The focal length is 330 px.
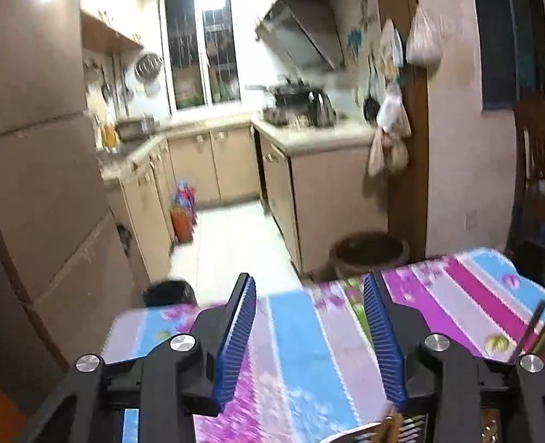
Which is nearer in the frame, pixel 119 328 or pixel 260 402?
pixel 260 402

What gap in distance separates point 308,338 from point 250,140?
2568 mm

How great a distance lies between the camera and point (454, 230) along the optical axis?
5.006 ft

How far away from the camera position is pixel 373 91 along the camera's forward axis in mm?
1616

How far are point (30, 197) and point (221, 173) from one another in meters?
2.403

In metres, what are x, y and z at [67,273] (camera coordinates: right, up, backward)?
(-0.534, -0.143, -0.728)

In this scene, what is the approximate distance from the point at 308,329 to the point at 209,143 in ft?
8.485

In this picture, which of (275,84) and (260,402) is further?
(275,84)

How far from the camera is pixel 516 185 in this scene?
1.501 m

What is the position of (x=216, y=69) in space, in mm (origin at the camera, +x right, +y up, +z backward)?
(-616, 1551, -3122)

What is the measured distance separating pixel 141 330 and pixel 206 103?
3.073 m

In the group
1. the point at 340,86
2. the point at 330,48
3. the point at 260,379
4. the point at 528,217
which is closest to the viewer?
the point at 260,379

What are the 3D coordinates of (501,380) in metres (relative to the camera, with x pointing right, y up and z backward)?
(0.054, -0.040, -0.059)

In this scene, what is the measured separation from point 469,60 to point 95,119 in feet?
8.586

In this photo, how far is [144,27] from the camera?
269.7 centimetres

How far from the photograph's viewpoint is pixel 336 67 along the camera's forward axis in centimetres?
196.4

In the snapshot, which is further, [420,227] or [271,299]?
[420,227]

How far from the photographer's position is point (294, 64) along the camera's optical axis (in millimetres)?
2633

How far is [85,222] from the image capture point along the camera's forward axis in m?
0.880

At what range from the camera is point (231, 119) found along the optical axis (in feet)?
9.516

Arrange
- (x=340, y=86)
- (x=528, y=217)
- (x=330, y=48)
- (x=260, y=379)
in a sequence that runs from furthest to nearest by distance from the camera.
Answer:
(x=340, y=86) > (x=330, y=48) > (x=528, y=217) > (x=260, y=379)

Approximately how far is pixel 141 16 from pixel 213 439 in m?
3.370

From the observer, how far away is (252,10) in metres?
2.823
